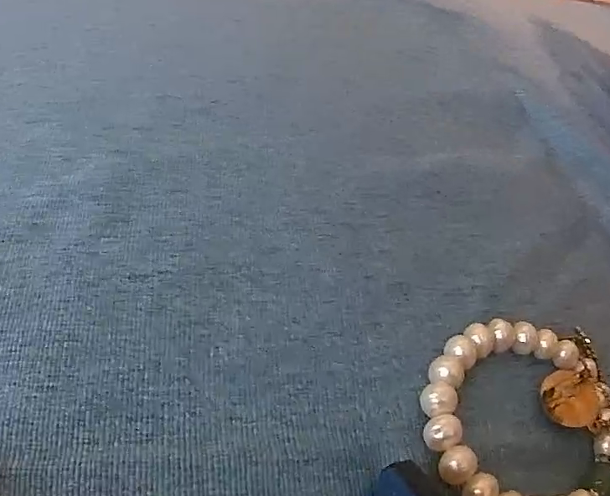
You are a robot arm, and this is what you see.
Range to point (349, 278) in cm? Round it.
Answer:
approx. 15 centimetres
What depth would a depth sensor at the camera report for point (568, 416) in cm? Round it.
Answer:
approx. 13 centimetres
How far away from the viewer does point (353, 366) sit in cm? Round it.
Answer:
approx. 13 centimetres
Does point (333, 332) lie beyond 25 centimetres of the camera? Return a boolean.
Answer:
false
Point (199, 319) closer than 6 centimetres to the lens? Return a boolean.
Answer:
false
Give the depth of point (488, 310) relative to the camera. Use cm. Round it.
Answer:
approx. 16 centimetres
What distance is point (33, 166) from the camera at in cm? Round it.
Answer:
approx. 15 centimetres
